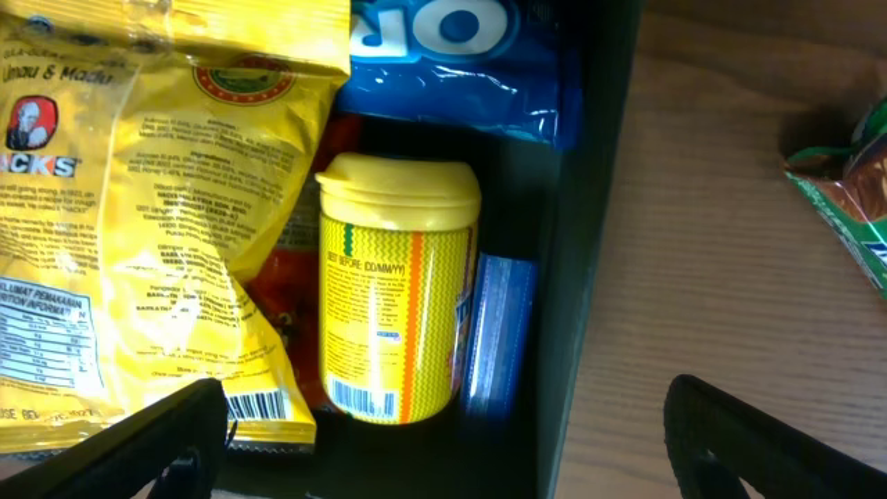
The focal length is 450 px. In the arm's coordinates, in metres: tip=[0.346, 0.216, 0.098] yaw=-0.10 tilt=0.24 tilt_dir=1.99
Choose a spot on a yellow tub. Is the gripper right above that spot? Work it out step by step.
Yellow tub: at (395, 284)
Spot straight below the gripper: (460, 313)
Gap right in the image ≈ -0.020 m
Gap up in the image ≈ 0.012 m
Image right, in the arm's axes = (cos(yaw), sin(yaw)) = (cos(-0.10), sin(-0.10)) = (0.995, -0.100)
Image up, in the arm's axes = (-sin(yaw), cos(yaw)) = (0.100, 0.995)
Move = gap right × image right + gap up × image up = -0.020 × (0.995, -0.100) + 0.012 × (0.100, 0.995) = (-0.019, 0.014) m
Goal = tip + move = (0.346, 0.216) + (-0.019, 0.014) = (0.327, 0.230) m
Distance to move = √((-0.019)² + 0.014²) = 0.024 m
Lined up (within 0.02 m)? 0.024 ≥ 0.02, so no
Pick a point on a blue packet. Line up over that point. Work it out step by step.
Blue packet: at (458, 56)
Spot straight below the gripper: (460, 313)
Gap right in the image ≈ -0.003 m
Gap up in the image ≈ 0.082 m
Image right, in the arm's axes = (cos(yaw), sin(yaw)) = (cos(-0.10), sin(-0.10)) = (0.995, -0.100)
Image up, in the arm's axes = (-sin(yaw), cos(yaw)) = (0.100, 0.995)
Move = gap right × image right + gap up × image up = -0.003 × (0.995, -0.100) + 0.082 × (0.100, 0.995) = (0.005, 0.082) m
Goal = tip + move = (0.346, 0.216) + (0.005, 0.082) = (0.351, 0.298) m
Distance to move = √(0.005² + 0.082²) = 0.082 m
Lined up before moving (within 0.02 m)? 0.082 ≥ 0.02, so no
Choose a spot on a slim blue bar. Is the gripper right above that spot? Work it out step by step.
Slim blue bar: at (499, 333)
Spot straight below the gripper: (460, 313)
Gap right in the image ≈ 0.013 m
Gap up in the image ≈ -0.010 m
Image right, in the arm's axes = (cos(yaw), sin(yaw)) = (cos(-0.10), sin(-0.10)) = (0.995, -0.100)
Image up, in the arm's axes = (-sin(yaw), cos(yaw)) = (0.100, 0.995)
Move = gap right × image right + gap up × image up = 0.013 × (0.995, -0.100) + (-0.010) × (0.100, 0.995) = (0.012, -0.011) m
Goal = tip + move = (0.346, 0.216) + (0.012, -0.011) = (0.358, 0.205) m
Distance to move = √(0.012² + (-0.011)²) = 0.016 m
Lined up (within 0.02 m)? 0.016 < 0.02, so yes
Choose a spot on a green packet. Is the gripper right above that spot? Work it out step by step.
Green packet: at (846, 180)
Spot straight below the gripper: (460, 313)
Gap right in the image ≈ 0.131 m
Gap up in the image ≈ 0.043 m
Image right, in the arm's axes = (cos(yaw), sin(yaw)) = (cos(-0.10), sin(-0.10)) = (0.995, -0.100)
Image up, in the arm's axes = (-sin(yaw), cos(yaw)) = (0.100, 0.995)
Move = gap right × image right + gap up × image up = 0.131 × (0.995, -0.100) + 0.043 × (0.100, 0.995) = (0.135, 0.030) m
Goal = tip + move = (0.346, 0.216) + (0.135, 0.030) = (0.481, 0.246) m
Distance to move = √(0.135² + 0.030²) = 0.138 m
Lined up (within 0.02 m)? 0.138 ≥ 0.02, so no
